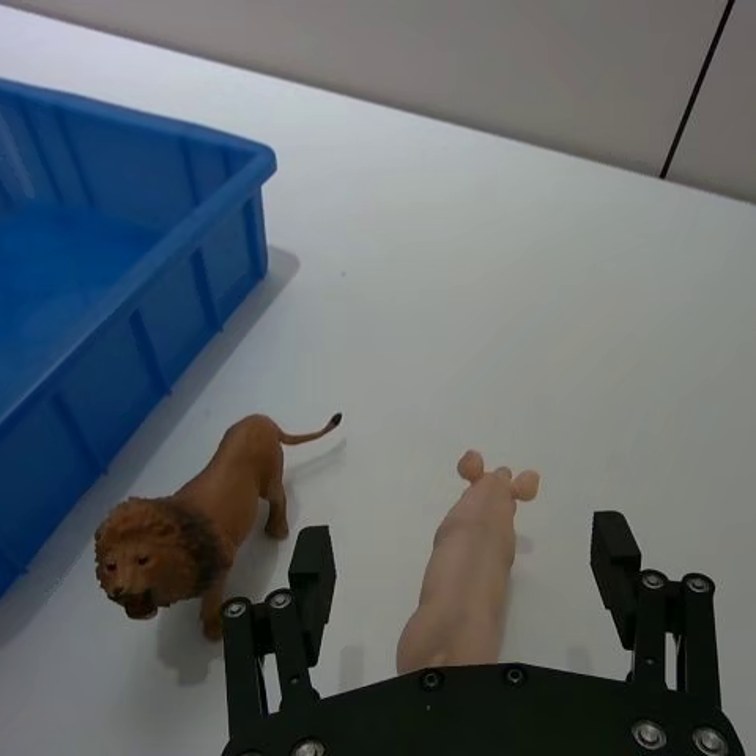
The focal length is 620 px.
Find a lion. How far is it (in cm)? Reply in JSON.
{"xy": [196, 518], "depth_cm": 18.7}
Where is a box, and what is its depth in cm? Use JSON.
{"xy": [180, 137], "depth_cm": 32.3}
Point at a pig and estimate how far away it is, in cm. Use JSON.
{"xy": [473, 567], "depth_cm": 21.4}
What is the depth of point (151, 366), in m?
0.27
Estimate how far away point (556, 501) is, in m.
0.28
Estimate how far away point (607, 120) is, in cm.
48.6
